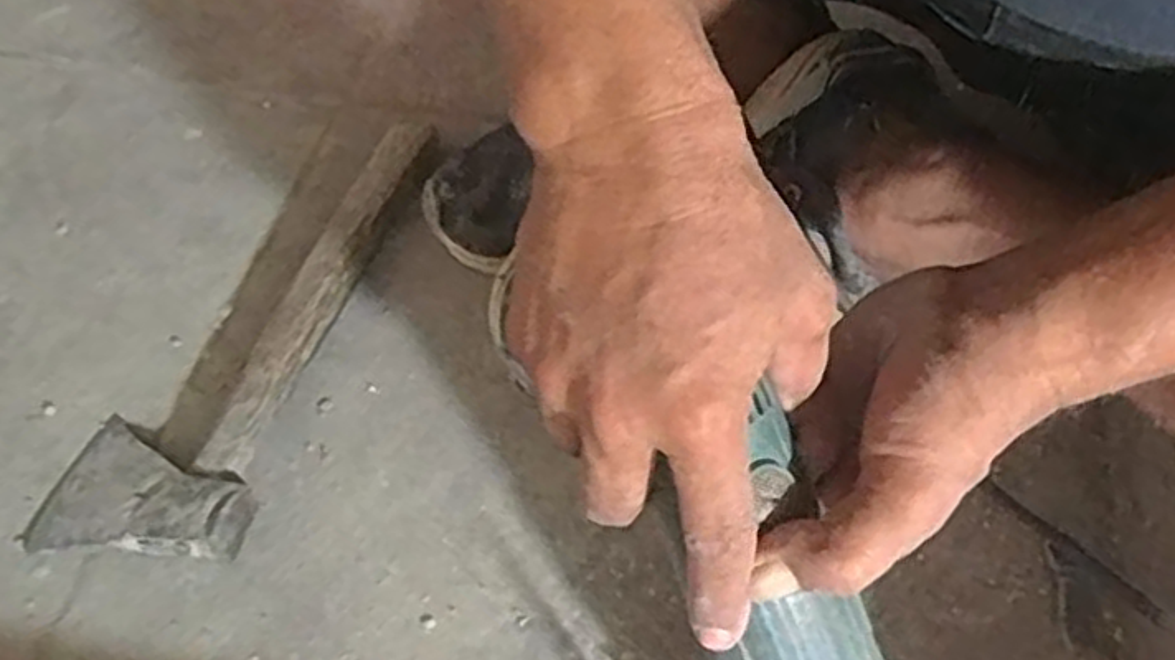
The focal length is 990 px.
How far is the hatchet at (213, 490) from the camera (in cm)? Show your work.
Opposite edges: (424, 125), (70, 549)
Actual size ≈ 32.4 cm
Apparent size = √((424 - 70)² + (549 - 125)²) = 552 px
Depth = focal length · actual size / apparent size = 990 · 32.4 / 552 = 58.1 cm
